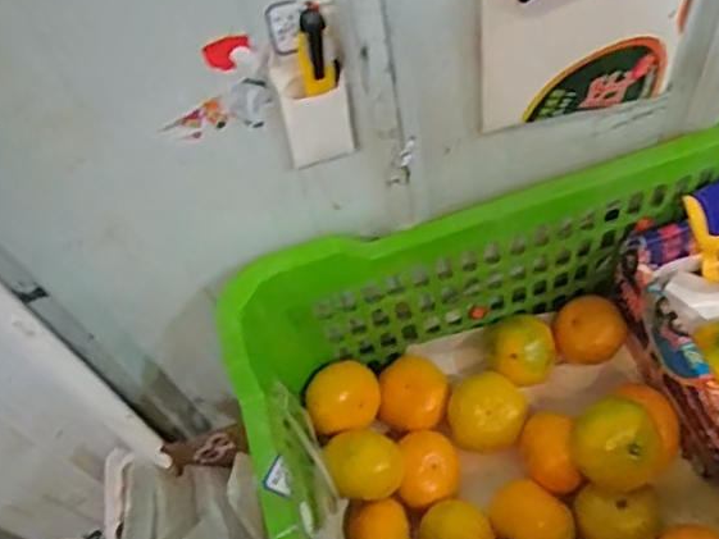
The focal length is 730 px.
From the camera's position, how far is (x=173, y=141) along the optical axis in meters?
0.387

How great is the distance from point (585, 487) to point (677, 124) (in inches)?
10.75

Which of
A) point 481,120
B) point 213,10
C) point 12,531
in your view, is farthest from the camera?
point 12,531

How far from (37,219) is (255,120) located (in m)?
0.122

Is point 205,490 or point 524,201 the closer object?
point 524,201

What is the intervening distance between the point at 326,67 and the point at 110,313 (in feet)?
0.733

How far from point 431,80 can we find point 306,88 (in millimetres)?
75

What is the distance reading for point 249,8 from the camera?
0.336 m

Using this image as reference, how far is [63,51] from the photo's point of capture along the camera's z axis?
32.3cm

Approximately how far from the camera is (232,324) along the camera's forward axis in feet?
1.525

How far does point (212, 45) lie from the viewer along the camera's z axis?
0.346m

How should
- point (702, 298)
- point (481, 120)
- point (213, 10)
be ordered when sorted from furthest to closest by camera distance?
point (702, 298)
point (481, 120)
point (213, 10)

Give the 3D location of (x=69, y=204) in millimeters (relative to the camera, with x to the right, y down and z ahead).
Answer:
(-150, -34, 397)

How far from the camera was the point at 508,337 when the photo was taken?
1.908ft

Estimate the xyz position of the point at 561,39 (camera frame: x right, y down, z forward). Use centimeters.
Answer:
(11.0, -12.5, 38.8)

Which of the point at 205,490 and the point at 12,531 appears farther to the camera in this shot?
the point at 12,531

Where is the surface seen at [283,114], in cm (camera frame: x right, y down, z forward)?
(-3.9, -8.1, 38.7)

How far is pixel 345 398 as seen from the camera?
0.570 meters

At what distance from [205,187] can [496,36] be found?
182mm

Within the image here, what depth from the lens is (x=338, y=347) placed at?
60.7 cm

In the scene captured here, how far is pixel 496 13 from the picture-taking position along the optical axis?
0.370 meters

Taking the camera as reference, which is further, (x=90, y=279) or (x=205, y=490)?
(x=205, y=490)

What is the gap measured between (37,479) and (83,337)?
0.689 feet
